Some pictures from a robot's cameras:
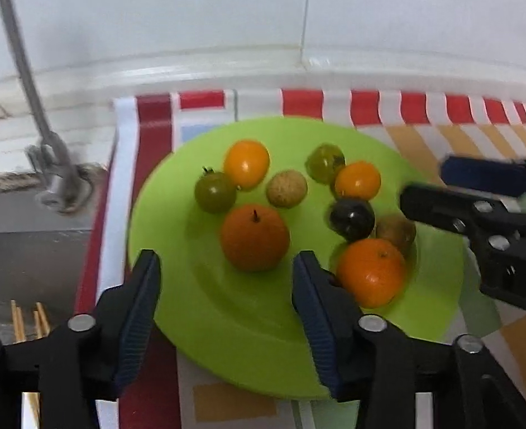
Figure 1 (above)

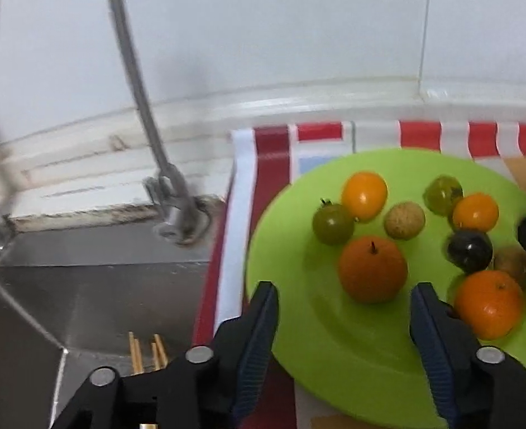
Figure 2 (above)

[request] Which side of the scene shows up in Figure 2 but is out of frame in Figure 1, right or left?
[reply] left
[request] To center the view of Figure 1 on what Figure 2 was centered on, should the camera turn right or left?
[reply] left
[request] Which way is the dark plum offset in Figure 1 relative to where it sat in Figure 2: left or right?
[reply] left
